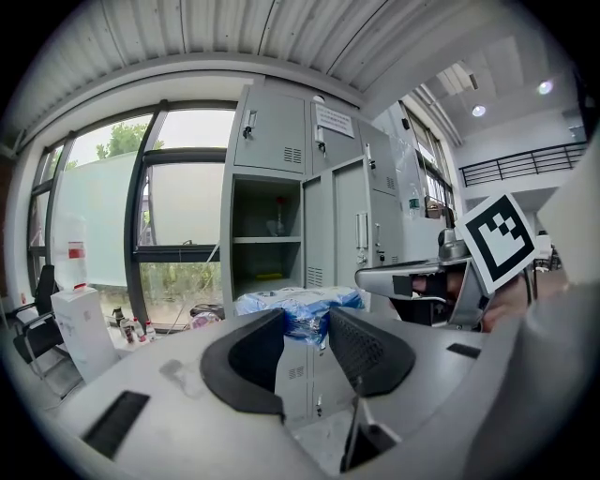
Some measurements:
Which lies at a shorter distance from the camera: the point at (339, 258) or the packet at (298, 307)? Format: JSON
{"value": "packet at (298, 307)"}
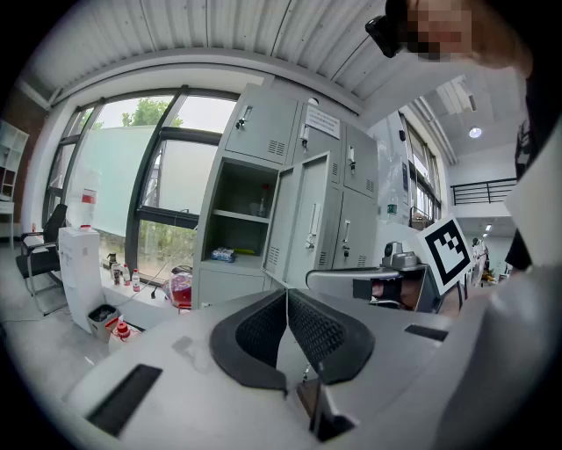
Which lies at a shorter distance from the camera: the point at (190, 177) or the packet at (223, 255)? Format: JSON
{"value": "packet at (223, 255)"}
